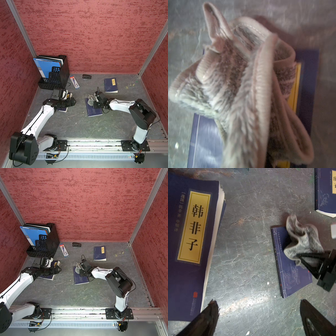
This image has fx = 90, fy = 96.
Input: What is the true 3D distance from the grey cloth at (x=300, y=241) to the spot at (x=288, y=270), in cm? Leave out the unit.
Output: 8.5
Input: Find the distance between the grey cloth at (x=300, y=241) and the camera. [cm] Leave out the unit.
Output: 23.6
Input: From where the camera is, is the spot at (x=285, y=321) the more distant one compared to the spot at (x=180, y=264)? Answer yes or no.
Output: yes
